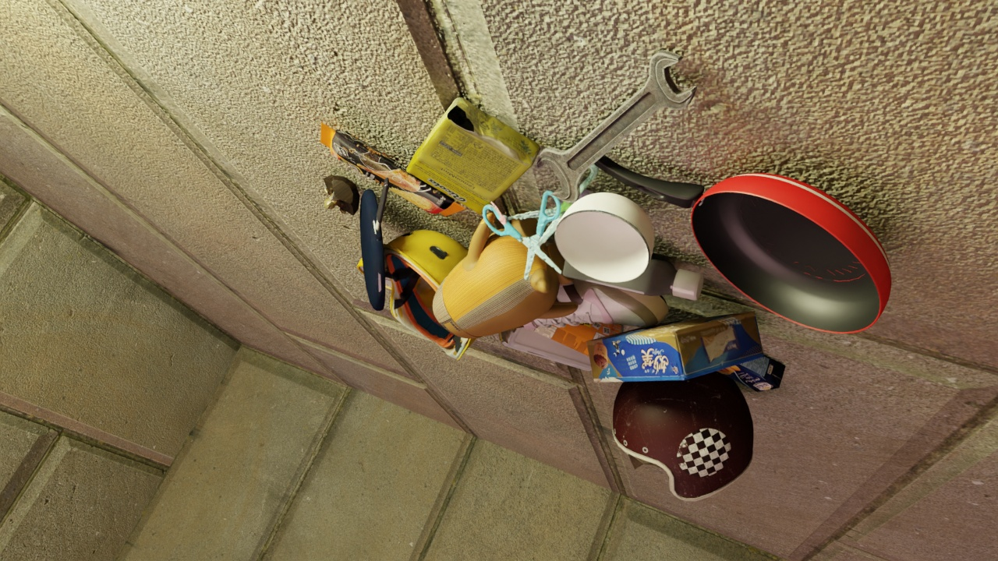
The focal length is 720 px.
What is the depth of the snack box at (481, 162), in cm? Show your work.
Endpoints: (430, 130), (514, 182)
Actual span ≈ 12.4 cm
Span in pixels = √((514 − 430)² + (182 − 130)²) = 99 px
Distance = focal length × actual span ÷ span in pixels = 720 × 12.4 ÷ 99 = 90.2 cm
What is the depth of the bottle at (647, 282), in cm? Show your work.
Endpoints: (563, 267), (703, 282)
Actual span ≈ 18.7 cm
Span in pixels = √((703 − 563)² + (282 − 267)²) = 141 px
Distance = focal length × actual span ÷ span in pixels = 720 × 18.7 ÷ 141 = 95.5 cm
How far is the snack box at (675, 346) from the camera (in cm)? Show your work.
Endpoints: (590, 366), (760, 338)
Actual span ≈ 25.0 cm
Span in pixels = √((760 − 590)² + (366 − 338)²) = 172 px
Distance = focal length × actual span ÷ span in pixels = 720 × 25.0 ÷ 172 = 104.7 cm
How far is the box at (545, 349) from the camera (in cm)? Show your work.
Endpoints: (501, 335), (590, 363)
Actual span ≈ 17.4 cm
Span in pixels = √((590 − 501)² + (363 − 335)²) = 93 px
Distance = focal length × actual span ÷ span in pixels = 720 × 17.4 ÷ 93 = 134.7 cm
